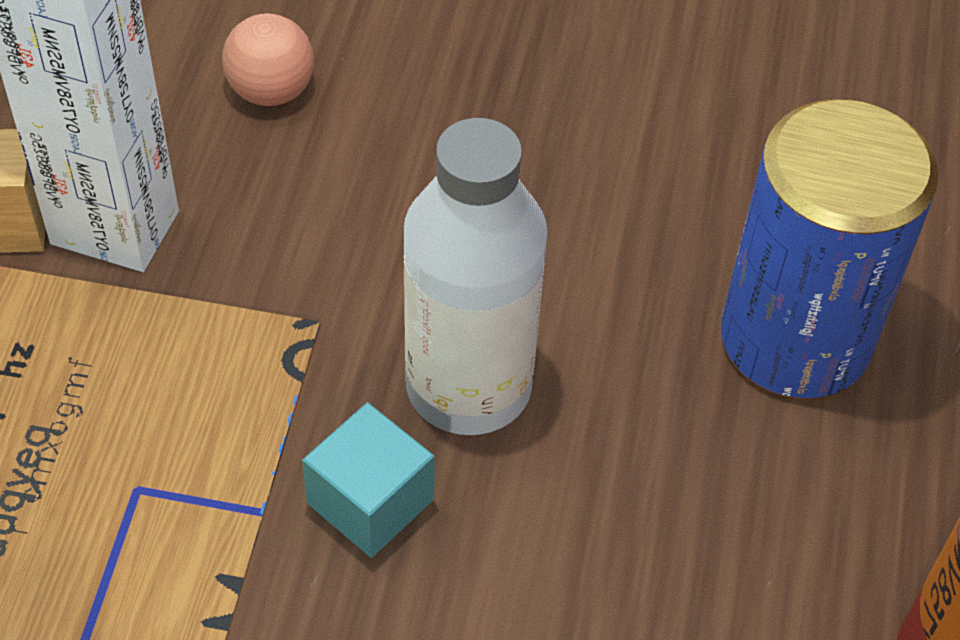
- Euclidean distance the cube near <369, 479> to the spot at <375, 505> (cm): 1
- Euclidean distance the ball near <268, 59> to the can near <825, 246> (cm): 28
- Euclidean distance the spot at <218, 634> to the bottle near <473, 283> (cm): 17
- Euclidean distance the spot at <804, 279> to the spot at <217, 418> (cm): 25
